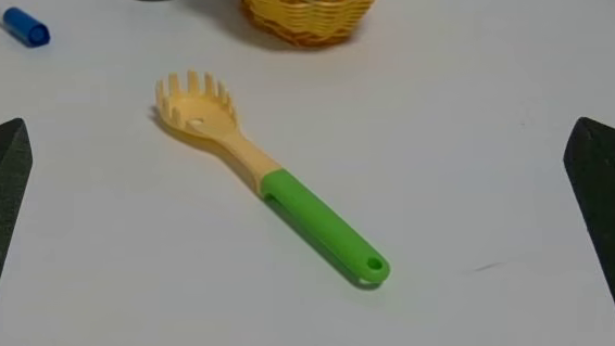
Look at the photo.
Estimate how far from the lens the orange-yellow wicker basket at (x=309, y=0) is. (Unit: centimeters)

Roughly 44.9 cm.

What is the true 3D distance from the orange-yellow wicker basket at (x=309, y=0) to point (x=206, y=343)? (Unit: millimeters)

Roughly 259 mm.

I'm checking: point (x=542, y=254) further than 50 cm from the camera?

No.

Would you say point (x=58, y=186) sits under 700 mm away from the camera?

Yes.

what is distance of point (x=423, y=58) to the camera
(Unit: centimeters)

Roughly 48.5 cm.

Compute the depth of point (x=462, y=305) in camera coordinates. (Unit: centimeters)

Roughly 29.0 cm.

